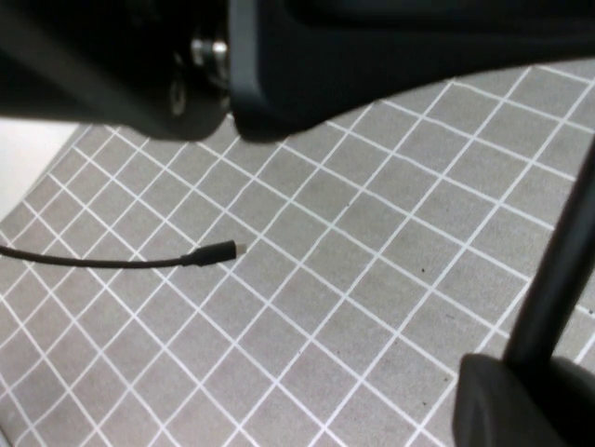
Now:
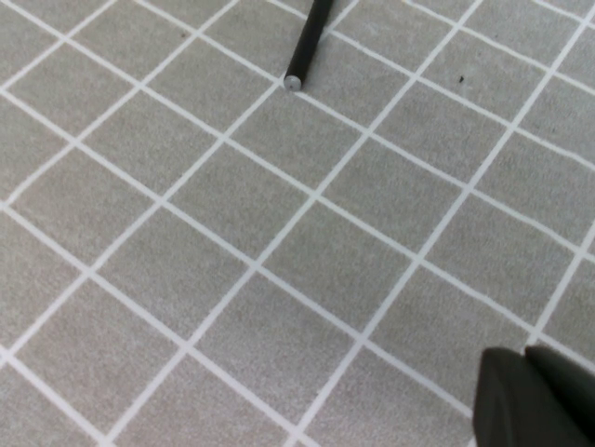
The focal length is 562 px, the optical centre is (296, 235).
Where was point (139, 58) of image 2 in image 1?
out of view
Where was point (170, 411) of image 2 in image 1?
out of view
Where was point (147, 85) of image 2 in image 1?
out of view
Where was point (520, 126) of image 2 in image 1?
out of view
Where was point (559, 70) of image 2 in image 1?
out of view
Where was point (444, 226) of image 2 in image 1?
out of view
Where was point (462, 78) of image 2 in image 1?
out of view
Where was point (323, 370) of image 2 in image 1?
out of view
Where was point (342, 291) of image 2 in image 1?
out of view
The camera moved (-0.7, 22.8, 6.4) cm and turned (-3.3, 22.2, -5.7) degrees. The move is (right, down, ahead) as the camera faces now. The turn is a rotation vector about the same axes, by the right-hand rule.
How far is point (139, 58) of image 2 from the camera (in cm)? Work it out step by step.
Same point in image 1: out of view, so can't triangulate
Depth ≈ 29.2 cm
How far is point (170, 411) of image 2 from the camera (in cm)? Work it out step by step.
Same point in image 1: out of view, so can't triangulate
Depth ≈ 20.7 cm
